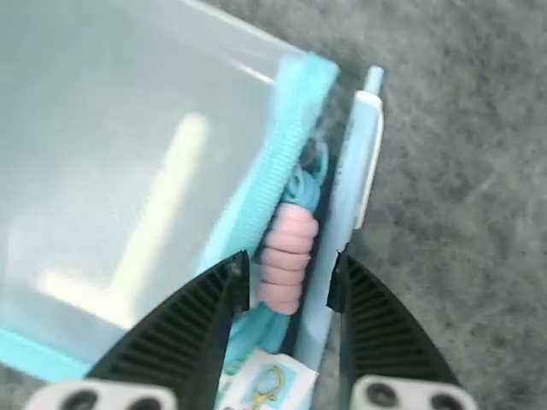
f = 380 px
If you measured straight from the pen at (359, 162) to the pink beaded charm at (287, 256) with a ruler, what would you get?
About 43 millimeters
Looking at the picture, what's the actual width of the pink beaded charm?
About 17 millimeters
Find the distance between the pale strip at (161, 196) and the zipper at (287, 145).
About 51 millimeters
How far does the pink beaded charm extend at its longest?
About 37 millimeters
